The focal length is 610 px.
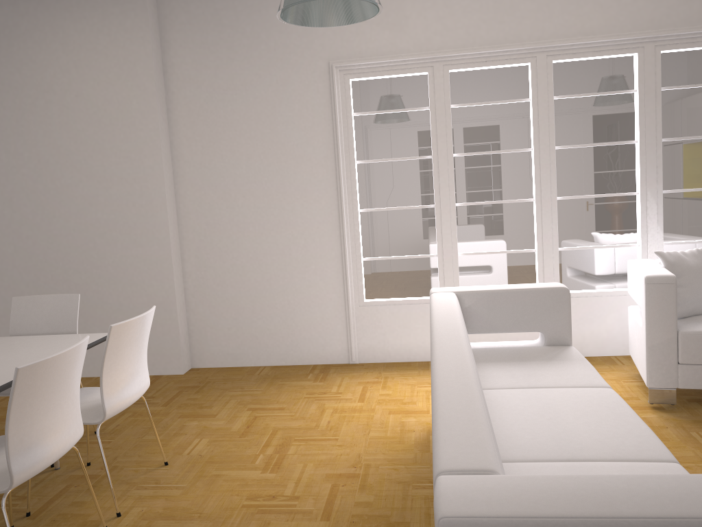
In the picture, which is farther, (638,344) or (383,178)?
(383,178)

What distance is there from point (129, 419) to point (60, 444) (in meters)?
1.79

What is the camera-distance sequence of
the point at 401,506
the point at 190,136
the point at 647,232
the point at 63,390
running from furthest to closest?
the point at 190,136 → the point at 647,232 → the point at 401,506 → the point at 63,390

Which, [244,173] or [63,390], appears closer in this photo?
[63,390]

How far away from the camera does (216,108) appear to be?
5.11 m

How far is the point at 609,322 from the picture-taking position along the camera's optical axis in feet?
16.1

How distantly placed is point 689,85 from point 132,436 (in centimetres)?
477

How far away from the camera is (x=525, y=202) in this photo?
4934 millimetres

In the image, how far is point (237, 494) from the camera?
10.0ft

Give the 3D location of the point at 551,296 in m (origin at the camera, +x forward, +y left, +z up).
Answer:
(3.49, -1.15, -0.26)

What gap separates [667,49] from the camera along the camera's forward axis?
4.64 meters

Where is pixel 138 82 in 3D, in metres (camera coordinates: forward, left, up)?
(4.99, 1.74, 1.38)

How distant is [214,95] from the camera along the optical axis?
510cm

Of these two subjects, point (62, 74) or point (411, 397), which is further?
point (62, 74)

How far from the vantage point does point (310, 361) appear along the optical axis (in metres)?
5.25

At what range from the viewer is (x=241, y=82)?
199 inches

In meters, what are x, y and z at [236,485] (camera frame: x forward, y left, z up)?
(3.16, 0.59, -1.22)

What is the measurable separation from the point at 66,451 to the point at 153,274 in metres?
2.73

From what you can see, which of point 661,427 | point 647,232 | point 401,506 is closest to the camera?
point 401,506

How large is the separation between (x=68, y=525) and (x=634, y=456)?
8.24ft

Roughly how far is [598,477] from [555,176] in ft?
12.7

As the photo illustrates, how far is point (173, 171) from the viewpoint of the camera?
522 centimetres

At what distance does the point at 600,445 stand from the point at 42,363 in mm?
2078
